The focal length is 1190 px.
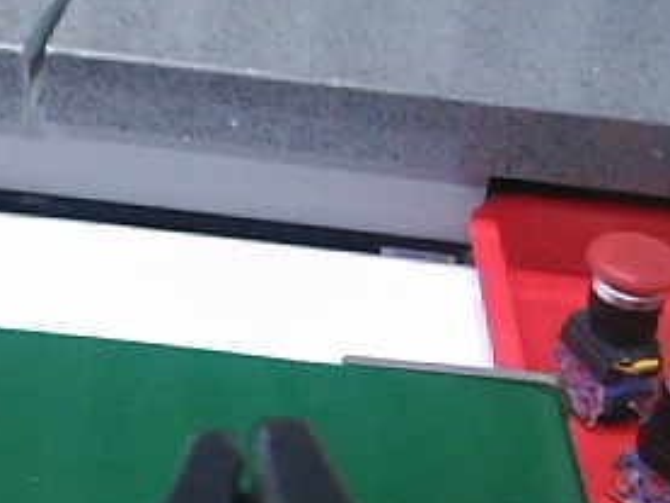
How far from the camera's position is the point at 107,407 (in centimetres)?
38.1

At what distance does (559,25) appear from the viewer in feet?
2.074

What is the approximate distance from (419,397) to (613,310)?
0.373 feet

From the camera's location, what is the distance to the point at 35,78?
54.2 centimetres

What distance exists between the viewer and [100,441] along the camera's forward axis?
0.369 m

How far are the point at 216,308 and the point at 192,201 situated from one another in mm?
71

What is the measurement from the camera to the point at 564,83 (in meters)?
0.571

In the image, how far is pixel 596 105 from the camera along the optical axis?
555mm

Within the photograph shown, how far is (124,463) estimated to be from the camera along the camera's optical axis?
36.3 centimetres

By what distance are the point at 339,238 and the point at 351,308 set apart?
0.180 feet

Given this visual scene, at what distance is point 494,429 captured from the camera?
1.314ft

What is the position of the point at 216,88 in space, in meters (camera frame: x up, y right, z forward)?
(0.075, -0.054, 0.542)

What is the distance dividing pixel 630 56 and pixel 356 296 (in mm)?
184

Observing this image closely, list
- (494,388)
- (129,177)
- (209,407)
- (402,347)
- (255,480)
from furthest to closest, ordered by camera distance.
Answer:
(129,177) → (402,347) → (494,388) → (209,407) → (255,480)

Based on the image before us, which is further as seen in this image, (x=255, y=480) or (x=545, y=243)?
(x=545, y=243)

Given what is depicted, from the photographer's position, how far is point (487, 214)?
0.583 meters

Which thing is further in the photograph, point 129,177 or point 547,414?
point 129,177

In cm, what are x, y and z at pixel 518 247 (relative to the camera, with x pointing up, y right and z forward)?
(0.2, 9.0, 59.4)

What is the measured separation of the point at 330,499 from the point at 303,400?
30.2 cm

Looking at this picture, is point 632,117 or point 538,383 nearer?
point 538,383

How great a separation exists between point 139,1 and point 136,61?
0.070m

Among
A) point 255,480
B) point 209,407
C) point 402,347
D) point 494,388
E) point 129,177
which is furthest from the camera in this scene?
point 129,177

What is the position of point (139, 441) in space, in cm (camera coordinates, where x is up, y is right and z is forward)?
(-5.9, -6.1, 37.2)
